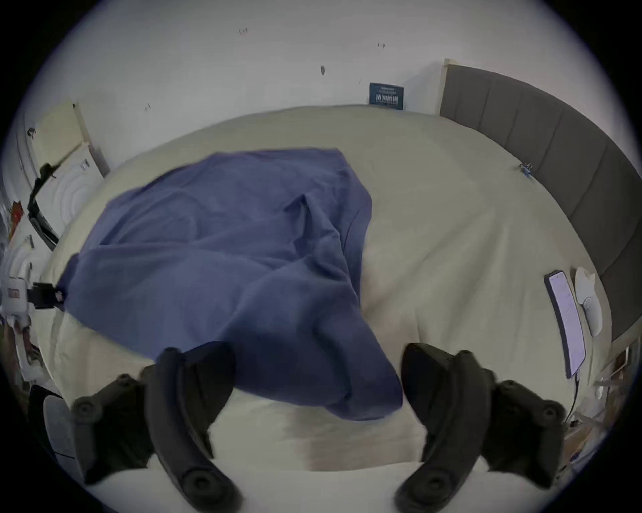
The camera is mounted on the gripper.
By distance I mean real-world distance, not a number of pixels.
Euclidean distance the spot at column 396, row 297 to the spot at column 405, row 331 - 28mm.
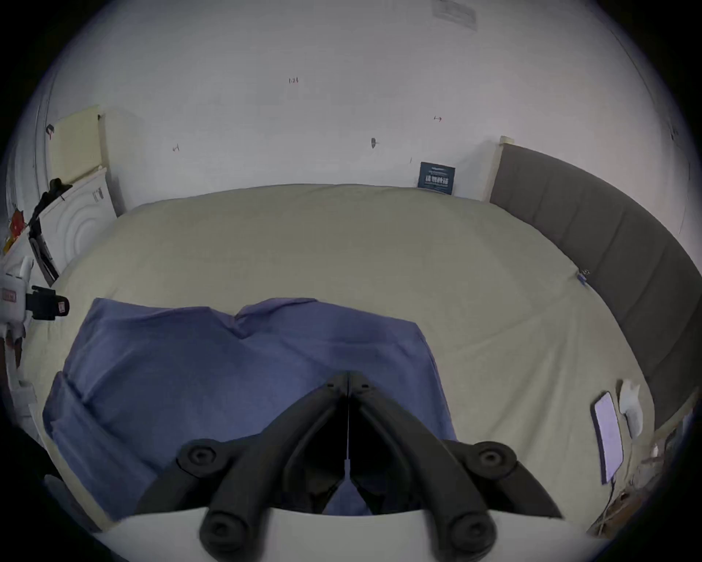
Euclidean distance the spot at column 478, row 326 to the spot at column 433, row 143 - 836mm.
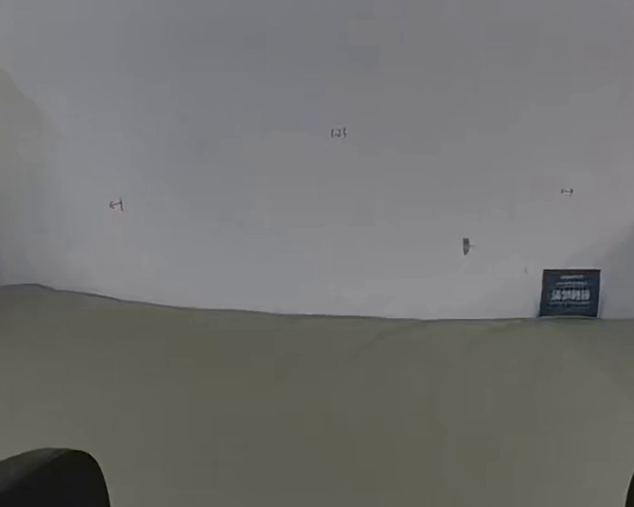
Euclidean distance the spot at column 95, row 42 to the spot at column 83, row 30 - 67mm.
